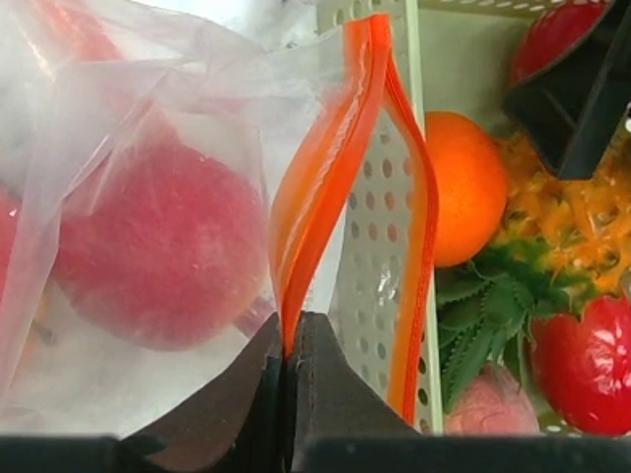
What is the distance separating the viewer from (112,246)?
23.3cm

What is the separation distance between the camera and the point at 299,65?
0.316 m

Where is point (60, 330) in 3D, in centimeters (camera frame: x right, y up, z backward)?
(-10.1, -3.7, -25.2)

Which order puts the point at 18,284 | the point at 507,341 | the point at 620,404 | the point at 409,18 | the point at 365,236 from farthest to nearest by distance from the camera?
the point at 620,404 > the point at 507,341 > the point at 365,236 > the point at 409,18 > the point at 18,284

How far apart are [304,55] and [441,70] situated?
0.315 ft

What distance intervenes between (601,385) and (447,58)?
0.710 feet

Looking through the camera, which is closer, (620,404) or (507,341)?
(507,341)

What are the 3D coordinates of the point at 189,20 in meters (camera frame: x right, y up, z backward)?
(-0.058, 0.099, -0.293)

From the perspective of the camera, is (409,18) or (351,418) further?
(409,18)

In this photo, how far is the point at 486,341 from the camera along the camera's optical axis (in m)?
0.318

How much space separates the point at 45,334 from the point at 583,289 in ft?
0.868

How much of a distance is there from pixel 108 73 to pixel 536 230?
212 mm

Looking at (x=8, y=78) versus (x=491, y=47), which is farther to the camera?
(x=491, y=47)

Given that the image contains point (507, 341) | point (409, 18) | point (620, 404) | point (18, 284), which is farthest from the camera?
point (620, 404)

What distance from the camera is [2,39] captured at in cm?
24.7

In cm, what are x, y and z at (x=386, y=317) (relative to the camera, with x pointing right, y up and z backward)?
(3.4, -3.8, -29.8)

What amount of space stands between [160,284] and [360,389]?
0.155 metres

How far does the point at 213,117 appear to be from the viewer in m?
0.279

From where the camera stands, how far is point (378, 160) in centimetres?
28.7

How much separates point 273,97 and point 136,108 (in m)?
0.070

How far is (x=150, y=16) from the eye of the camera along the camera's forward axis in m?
0.281

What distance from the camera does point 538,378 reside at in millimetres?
402

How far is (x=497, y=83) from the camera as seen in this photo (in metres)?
0.397
